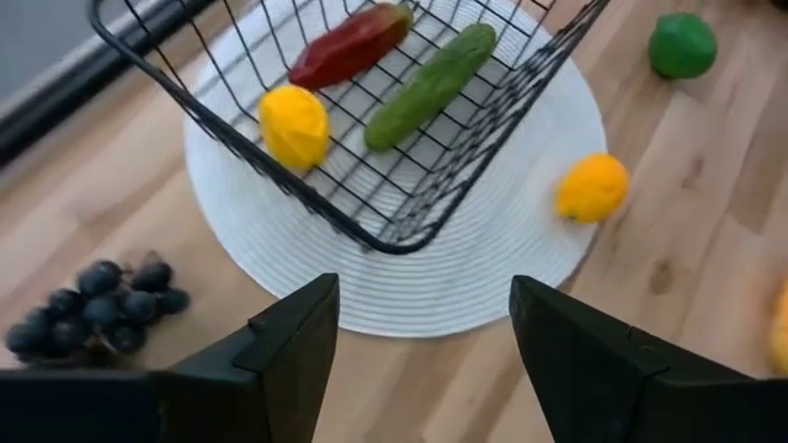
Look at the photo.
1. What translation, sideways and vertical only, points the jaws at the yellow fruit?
You point straight at the yellow fruit after moving 3.4 inches to the left and 0.9 inches up.
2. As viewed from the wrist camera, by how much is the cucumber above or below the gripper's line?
Relative to where the jaws point in the wrist view, the cucumber is 2.0 inches up.
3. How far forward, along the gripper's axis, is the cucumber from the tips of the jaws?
The along-axis distance from the fingertips to the cucumber works out to 9.8 inches.
